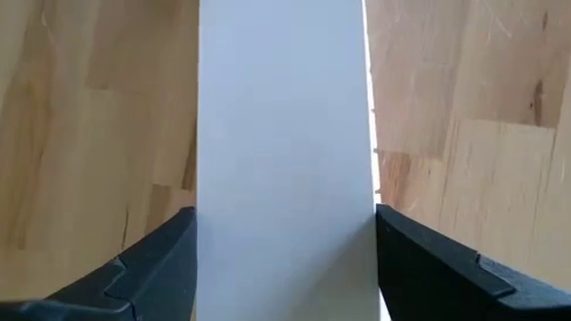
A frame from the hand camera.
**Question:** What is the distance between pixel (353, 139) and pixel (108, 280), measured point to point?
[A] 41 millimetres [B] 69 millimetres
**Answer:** [B] 69 millimetres

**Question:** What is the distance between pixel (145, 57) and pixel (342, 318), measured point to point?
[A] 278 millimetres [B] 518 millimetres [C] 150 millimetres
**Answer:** [C] 150 millimetres

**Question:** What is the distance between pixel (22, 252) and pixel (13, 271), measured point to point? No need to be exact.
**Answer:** 11 millimetres.

